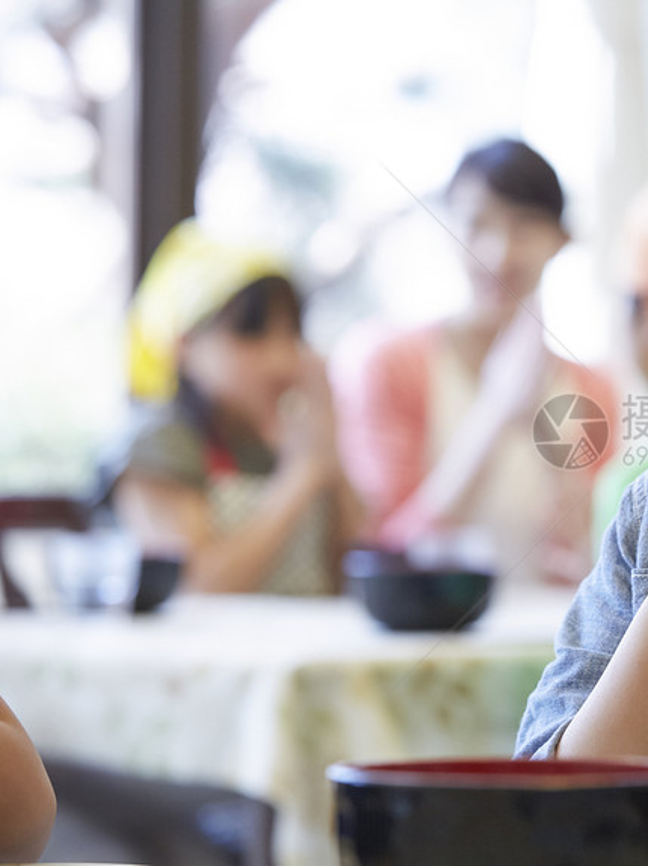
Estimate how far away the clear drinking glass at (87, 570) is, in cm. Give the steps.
Opposite edges: (46, 567), (140, 567)
Actual size ≈ 8.0 cm
Size in the image = 140 − 46 = 94 px
Focal length ≈ 4640 px
Depth = focal length × actual size ÷ size in the image = 4640 × 8.0 ÷ 94 = 394.9 cm
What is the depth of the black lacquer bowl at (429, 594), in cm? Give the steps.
Opposite edges: (343, 570), (490, 600)
Actual size ≈ 11.0 cm
Size in the image = √((490 − 343)² + (600 − 570)²) = 150 px
Depth = focal length × actual size ÷ size in the image = 4640 × 11.0 ÷ 150 = 340.3 cm
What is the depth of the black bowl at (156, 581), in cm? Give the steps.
Opposite edges: (161, 555), (150, 613)
Actual size ≈ 5.0 cm
Size in the image = √((161 − 150)² + (613 − 555)²) = 59 px
Depth = focal length × actual size ÷ size in the image = 4640 × 5.0 ÷ 59 = 393.2 cm
